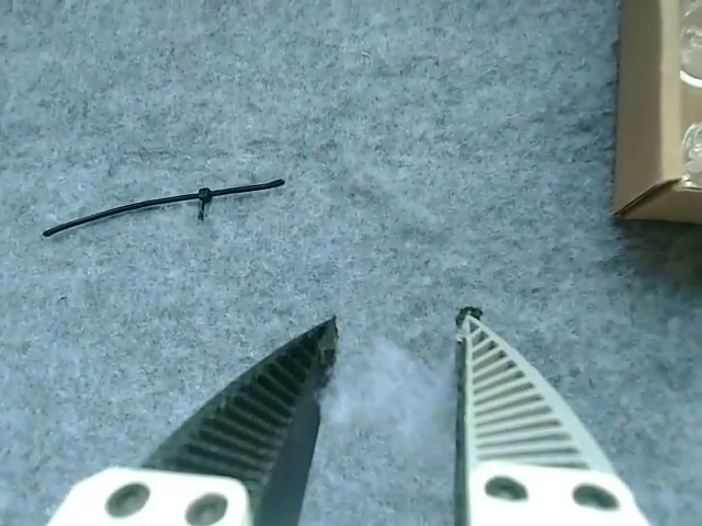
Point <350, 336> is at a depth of 0.188 meters.
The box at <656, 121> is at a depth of 0.143 meters.
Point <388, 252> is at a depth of 0.190 meters.
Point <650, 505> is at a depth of 0.163 meters.
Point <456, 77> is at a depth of 0.195 meters.
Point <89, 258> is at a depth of 0.213 meters.
